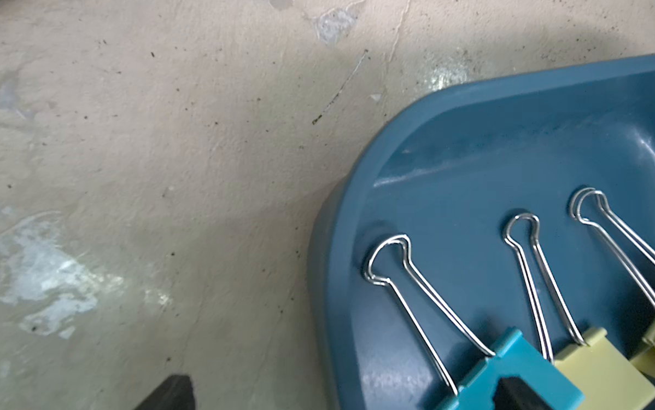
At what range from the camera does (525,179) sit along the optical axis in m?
0.169

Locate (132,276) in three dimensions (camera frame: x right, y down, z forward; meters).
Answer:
(-0.063, 0.021, 0.126)

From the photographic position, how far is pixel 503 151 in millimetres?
166

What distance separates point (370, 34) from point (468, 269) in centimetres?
10.4

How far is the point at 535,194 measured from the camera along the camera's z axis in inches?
6.69

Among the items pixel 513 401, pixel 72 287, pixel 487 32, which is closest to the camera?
pixel 513 401

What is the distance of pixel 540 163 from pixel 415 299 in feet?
0.296

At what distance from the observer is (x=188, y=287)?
13.0 centimetres

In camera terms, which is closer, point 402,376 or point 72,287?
point 72,287

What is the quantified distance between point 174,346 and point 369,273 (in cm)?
7.1

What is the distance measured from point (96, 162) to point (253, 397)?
9.1cm

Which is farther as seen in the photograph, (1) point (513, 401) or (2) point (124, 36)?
(2) point (124, 36)

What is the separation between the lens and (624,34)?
0.196 meters

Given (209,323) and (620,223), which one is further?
(620,223)

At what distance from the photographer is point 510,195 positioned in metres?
0.166

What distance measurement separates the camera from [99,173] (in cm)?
12.5

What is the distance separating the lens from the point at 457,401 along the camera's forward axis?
0.476 feet

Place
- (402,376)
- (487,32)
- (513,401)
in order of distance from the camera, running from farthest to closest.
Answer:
(487,32)
(402,376)
(513,401)

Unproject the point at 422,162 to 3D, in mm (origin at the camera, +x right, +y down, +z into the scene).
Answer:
(41, -17, 153)

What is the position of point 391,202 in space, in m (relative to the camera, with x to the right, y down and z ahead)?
(0.027, -0.001, 0.150)

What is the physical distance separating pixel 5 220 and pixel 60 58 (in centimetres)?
5.0

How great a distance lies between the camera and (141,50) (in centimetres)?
13.0

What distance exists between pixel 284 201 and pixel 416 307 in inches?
2.64
